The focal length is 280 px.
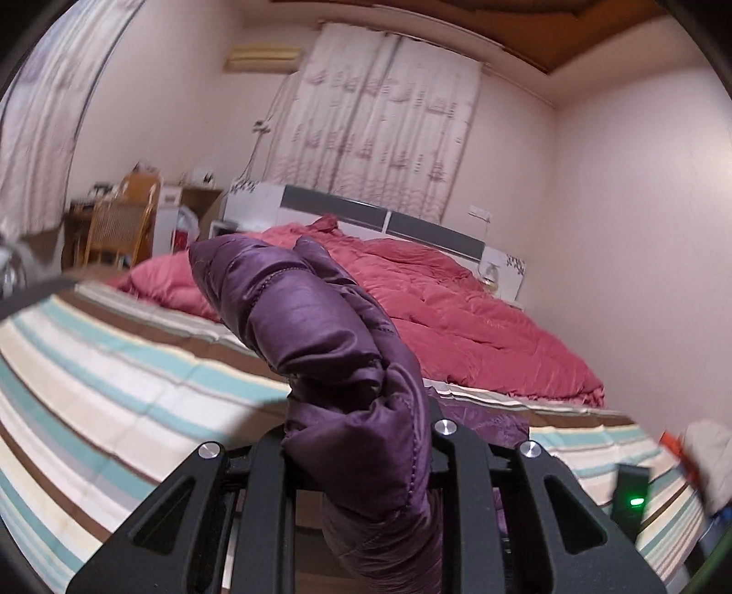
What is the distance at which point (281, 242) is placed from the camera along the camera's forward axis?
50.25 inches

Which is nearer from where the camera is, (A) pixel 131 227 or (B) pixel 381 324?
(B) pixel 381 324

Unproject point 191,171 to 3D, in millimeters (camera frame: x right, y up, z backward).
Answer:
(-1701, 1338, -2108)

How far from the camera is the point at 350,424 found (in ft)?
0.23

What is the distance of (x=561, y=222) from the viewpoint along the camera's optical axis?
213.4cm

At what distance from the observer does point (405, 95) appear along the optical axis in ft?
6.58

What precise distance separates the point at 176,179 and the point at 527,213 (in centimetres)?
354.3

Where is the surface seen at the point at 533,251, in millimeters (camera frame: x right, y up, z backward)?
(1743, 596, -2549)

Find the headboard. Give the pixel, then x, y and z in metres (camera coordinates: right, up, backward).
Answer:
[380, 219], at (0.113, 0.773, -2.345)

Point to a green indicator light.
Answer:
(635, 502)

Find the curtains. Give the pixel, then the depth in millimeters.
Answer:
(380, 114), 2066 millimeters

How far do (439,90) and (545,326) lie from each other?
7.862 ft

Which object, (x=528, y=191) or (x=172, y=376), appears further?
(x=528, y=191)

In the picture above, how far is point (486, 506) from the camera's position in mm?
52

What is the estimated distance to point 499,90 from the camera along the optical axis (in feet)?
6.57

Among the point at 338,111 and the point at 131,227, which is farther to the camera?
the point at 338,111

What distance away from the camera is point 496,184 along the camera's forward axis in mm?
2362

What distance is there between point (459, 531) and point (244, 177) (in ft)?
8.98

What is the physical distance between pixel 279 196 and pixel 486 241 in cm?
197.2

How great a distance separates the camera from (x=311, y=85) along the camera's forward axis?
1920 mm
